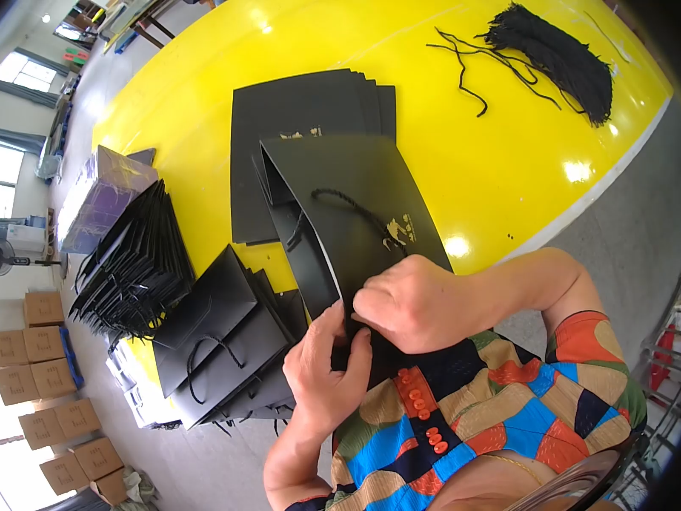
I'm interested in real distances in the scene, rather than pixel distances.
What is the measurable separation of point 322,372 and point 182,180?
49.7 centimetres

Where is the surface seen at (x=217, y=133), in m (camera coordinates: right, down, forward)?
(-0.246, -0.255, 0.451)

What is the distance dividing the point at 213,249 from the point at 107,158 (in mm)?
307

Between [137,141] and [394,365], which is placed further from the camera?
[137,141]

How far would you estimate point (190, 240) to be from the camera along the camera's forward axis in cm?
46.0

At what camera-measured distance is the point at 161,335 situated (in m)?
0.430

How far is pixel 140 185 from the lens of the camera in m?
0.420

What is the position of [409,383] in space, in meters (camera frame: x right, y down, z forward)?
(0.079, 0.139, 0.256)

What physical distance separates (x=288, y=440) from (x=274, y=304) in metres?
0.204

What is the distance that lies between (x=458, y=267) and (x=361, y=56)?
0.433m

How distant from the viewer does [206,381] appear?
0.348 metres

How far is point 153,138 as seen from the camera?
513 millimetres

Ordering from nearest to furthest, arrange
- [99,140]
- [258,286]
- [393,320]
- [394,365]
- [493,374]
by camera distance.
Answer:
[393,320], [493,374], [394,365], [258,286], [99,140]

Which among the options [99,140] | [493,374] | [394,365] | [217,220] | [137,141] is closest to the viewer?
[493,374]

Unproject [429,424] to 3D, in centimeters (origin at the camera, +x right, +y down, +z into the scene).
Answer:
(9.0, 16.1, 20.4)

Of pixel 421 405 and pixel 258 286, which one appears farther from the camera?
pixel 258 286

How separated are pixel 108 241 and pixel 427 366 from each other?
0.496 meters

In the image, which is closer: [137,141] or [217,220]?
[217,220]

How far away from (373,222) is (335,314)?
0.350ft

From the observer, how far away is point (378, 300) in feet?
0.627

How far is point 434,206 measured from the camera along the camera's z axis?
14.36 inches

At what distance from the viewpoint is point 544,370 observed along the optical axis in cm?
18.1

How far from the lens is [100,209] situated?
35.9 centimetres
